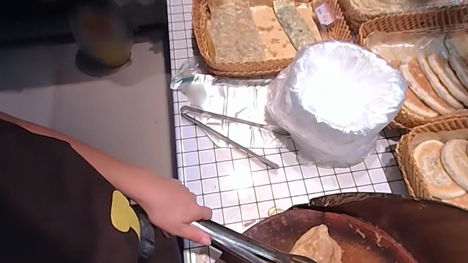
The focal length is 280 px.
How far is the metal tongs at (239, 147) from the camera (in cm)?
71.0
